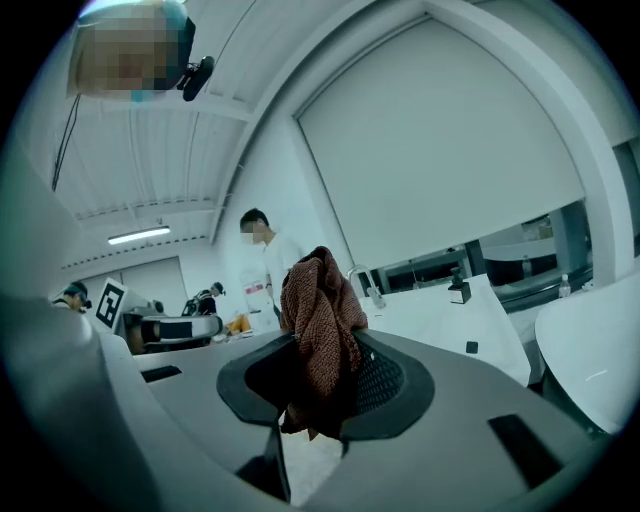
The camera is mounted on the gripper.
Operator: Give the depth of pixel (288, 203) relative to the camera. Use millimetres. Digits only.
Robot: 1186
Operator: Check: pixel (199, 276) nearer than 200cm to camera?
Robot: Nope
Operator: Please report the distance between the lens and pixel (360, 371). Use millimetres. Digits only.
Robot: 79
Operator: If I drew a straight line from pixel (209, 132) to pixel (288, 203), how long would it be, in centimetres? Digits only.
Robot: 139.0
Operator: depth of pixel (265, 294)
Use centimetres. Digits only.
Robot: 147.3
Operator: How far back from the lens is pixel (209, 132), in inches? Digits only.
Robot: 46.5
